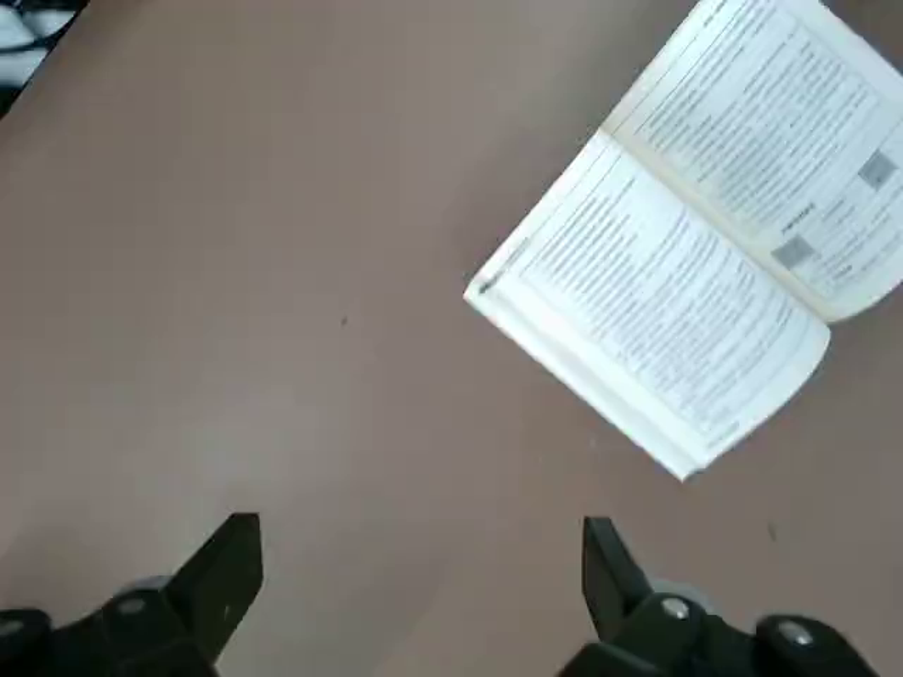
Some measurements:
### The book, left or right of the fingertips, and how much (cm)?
right: 18

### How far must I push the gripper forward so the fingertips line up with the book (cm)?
26

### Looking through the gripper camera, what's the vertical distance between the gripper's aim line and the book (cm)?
up: 7

